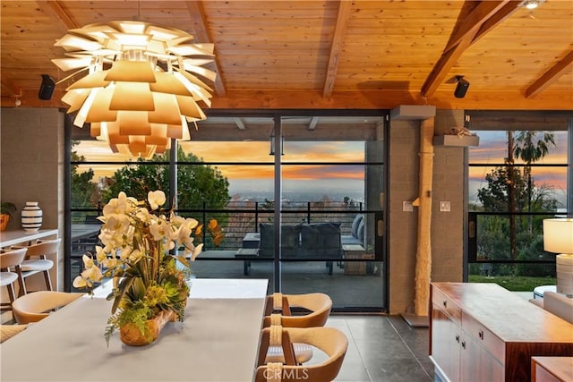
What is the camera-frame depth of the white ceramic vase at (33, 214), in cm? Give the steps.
Edges: (31, 201), (31, 231)
True size across the line of sight ≈ 34.3 cm
Size in pixels = 231 - 201 = 30 px
Focal length ≈ 440 px
Distance from the camera = focal length * true size / size in pixels = 440 * 34.3 / 30 = 503.1 cm
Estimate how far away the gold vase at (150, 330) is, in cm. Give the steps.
Edges: (119, 338), (176, 319)
True size across the line of sight ≈ 25.4 cm
Size in pixels = sqrt((176 - 119)^2 + (338 - 319)^2) = 60 px
Distance from the camera = focal length * true size / size in pixels = 440 * 25.4 / 60 = 186.3 cm
